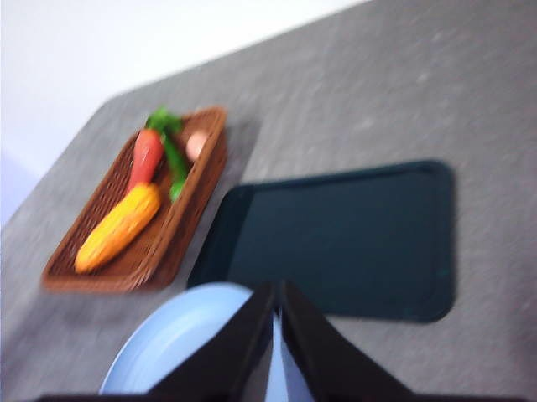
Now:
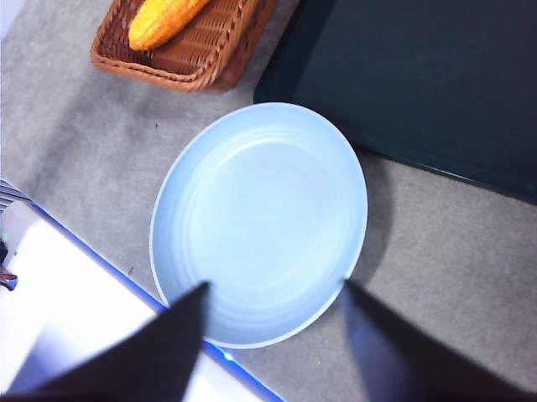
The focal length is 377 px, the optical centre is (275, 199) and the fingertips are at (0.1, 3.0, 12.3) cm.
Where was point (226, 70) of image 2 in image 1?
[160, 271]
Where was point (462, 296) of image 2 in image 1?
out of view
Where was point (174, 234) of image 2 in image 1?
out of view
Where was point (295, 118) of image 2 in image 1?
[223, 297]
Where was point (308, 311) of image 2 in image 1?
out of view
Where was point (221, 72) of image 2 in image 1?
[154, 272]
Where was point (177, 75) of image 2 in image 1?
[116, 280]
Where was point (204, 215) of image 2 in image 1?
out of view
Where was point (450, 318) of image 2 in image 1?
out of view
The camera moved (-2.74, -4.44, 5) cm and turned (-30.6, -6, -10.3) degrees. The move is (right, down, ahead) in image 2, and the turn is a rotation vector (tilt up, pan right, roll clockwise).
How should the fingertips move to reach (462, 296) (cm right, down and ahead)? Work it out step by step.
Match in image 1: out of view, so can't triangulate
Depth ≈ 23.6 cm
Right of the camera = (x - centre x) * depth / focal length = (462 - 275) * 23.6 / 377 = 11.7 cm
Down from the camera = (y - centre y) * depth / focal length = (296 - 199) * 23.6 / 377 = 6.1 cm
From the fingertips = (right, down, depth) - fingertips = (11.7, 6.1, 23.6) - (0.1, 3.0, 12.3) = (11.6, 3.1, 11.3) cm
Between the fingers? no
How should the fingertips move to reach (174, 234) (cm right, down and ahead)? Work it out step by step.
Match in image 1: out of view, so can't triangulate
Depth ≈ 34.5 cm
Right of the camera = (x - centre x) * depth / focal length = (174 - 275) * 34.5 / 377 = -9.2 cm
Down from the camera = (y - centre y) * depth / focal length = (234 - 199) * 34.5 / 377 = 3.2 cm
From the fingertips = (right, down, depth) - fingertips = (-9.2, 3.2, 34.5) - (0.1, 3.0, 12.3) = (-9.3, 0.2, 22.2) cm
Between the fingers? no
